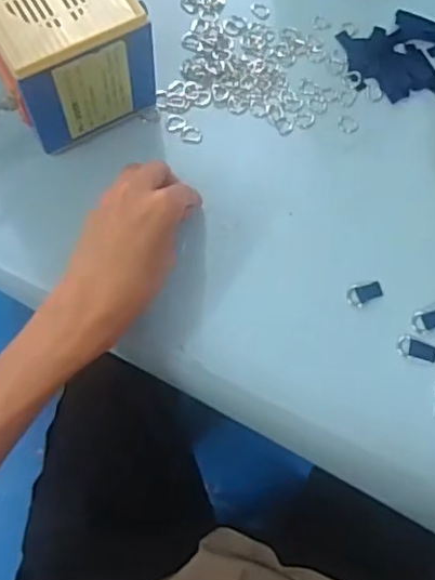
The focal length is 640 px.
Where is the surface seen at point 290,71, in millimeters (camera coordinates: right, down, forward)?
(71, -212, 599)

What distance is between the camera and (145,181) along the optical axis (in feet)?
1.54

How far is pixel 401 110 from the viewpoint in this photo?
589 millimetres

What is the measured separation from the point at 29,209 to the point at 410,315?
1.105ft

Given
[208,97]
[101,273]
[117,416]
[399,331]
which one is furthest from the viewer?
[117,416]

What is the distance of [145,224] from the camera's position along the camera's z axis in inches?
17.90

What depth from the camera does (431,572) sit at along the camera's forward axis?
613 millimetres

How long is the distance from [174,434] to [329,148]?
1.136ft

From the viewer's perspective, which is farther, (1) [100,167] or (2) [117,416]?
(2) [117,416]

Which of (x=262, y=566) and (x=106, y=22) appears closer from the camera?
(x=106, y=22)

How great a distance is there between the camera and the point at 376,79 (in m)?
0.60

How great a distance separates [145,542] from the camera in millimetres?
683

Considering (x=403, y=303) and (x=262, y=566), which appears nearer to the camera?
(x=403, y=303)

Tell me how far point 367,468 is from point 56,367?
0.26 m

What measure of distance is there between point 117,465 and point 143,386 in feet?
0.27

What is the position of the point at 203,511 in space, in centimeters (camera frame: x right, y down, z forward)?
(-1.4, 23.4, 71.2)

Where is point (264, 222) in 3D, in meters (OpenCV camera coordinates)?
(0.042, -0.061, 0.556)

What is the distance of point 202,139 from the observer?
0.57m

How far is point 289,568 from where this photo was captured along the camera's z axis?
637mm

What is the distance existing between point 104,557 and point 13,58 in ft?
1.56

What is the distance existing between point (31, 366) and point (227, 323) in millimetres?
163

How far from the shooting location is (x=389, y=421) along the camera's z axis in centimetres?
51.5

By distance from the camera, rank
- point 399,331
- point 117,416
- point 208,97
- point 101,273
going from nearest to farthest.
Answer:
point 101,273
point 399,331
point 208,97
point 117,416
